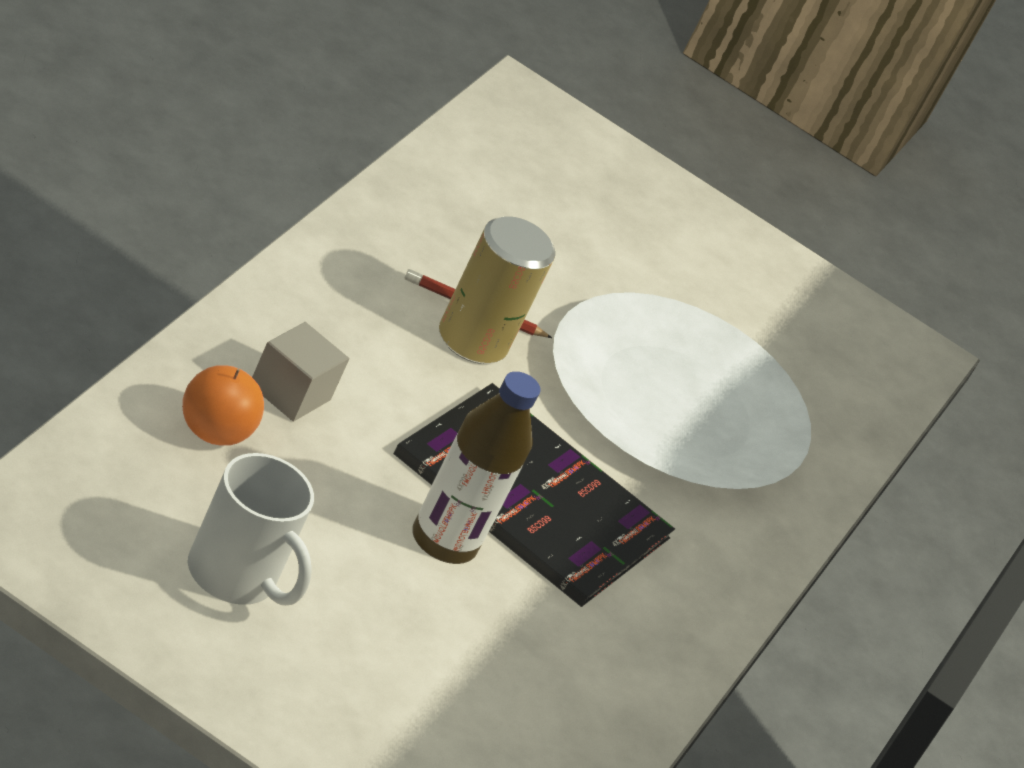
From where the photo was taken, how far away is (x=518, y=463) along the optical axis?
8.062ft

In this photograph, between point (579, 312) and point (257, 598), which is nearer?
point (257, 598)

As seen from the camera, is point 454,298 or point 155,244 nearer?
point 454,298

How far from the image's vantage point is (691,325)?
2858mm

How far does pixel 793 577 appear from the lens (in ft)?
8.75

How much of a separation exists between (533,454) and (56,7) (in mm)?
1552

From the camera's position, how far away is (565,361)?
8.997 feet

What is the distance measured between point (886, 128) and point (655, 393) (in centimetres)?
165.7

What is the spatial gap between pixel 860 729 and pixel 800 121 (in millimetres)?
1176

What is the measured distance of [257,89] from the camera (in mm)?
3995

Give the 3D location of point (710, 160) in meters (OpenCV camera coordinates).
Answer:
(0.273, -0.308, 4.266)

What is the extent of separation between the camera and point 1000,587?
2.06m

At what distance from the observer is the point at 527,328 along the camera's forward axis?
277.6 centimetres

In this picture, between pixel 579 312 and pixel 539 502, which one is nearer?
pixel 539 502

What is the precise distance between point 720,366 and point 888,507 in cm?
104.5

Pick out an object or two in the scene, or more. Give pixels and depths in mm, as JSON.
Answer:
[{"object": "plate", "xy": [682, 390], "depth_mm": 2798}, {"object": "block", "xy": [299, 371], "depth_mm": 2549}]

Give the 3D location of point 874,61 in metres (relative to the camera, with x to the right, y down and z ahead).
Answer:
(0.504, -0.449, 4.308)

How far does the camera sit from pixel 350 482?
2546 millimetres
